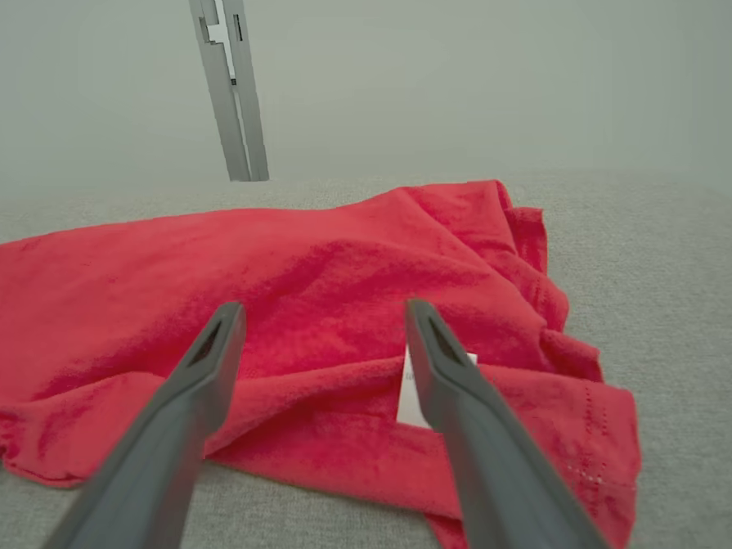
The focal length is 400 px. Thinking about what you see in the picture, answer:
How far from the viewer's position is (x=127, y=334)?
180mm

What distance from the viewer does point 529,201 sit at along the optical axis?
1.184 feet

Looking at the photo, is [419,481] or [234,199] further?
[234,199]

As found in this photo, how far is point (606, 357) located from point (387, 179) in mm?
254

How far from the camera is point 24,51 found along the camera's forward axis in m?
0.59

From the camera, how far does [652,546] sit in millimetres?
152

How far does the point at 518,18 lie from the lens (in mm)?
621

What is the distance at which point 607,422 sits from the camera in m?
0.15

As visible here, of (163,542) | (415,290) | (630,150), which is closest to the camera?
(163,542)

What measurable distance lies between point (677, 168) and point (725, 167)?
3.31 inches

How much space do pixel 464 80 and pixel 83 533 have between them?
0.73 m

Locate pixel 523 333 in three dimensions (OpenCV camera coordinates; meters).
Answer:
(0.064, 0.024, 0.175)

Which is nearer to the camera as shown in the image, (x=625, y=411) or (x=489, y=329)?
(x=625, y=411)

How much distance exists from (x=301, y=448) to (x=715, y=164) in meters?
0.91

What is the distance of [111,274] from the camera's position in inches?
8.05

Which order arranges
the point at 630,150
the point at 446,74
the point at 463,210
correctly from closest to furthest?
1. the point at 463,210
2. the point at 446,74
3. the point at 630,150

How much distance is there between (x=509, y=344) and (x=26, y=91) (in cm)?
86.7

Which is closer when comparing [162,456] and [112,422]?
[162,456]

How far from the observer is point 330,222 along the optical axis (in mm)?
259

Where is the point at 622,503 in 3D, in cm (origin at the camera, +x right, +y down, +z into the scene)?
(8.1, 7.3, 13.6)

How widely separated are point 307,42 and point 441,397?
66.8 centimetres

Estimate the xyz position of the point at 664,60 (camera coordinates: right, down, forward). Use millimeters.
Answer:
(452, -325, 664)

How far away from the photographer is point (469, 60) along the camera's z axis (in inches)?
25.63
